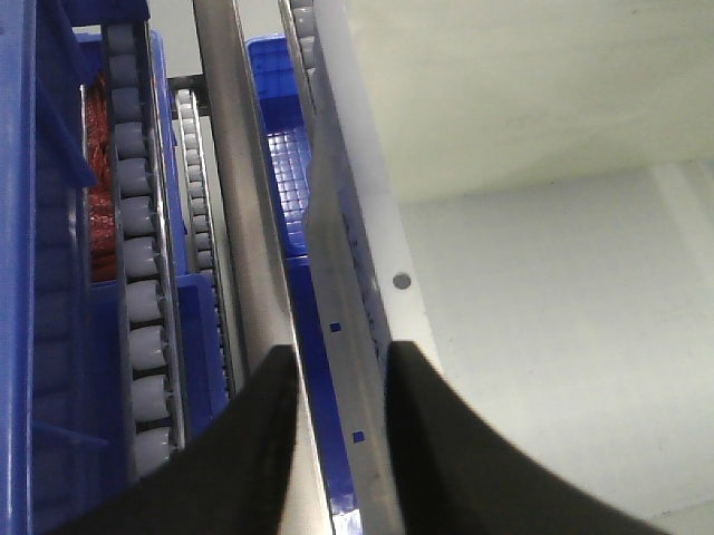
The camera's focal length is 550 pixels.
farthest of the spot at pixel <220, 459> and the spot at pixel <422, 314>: spot at pixel <422, 314>
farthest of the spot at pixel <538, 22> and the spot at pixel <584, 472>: spot at pixel <584, 472>
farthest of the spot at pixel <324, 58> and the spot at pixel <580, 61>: spot at pixel <580, 61>
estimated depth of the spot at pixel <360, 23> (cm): 26.8
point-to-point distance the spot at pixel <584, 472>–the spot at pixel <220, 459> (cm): 36.2
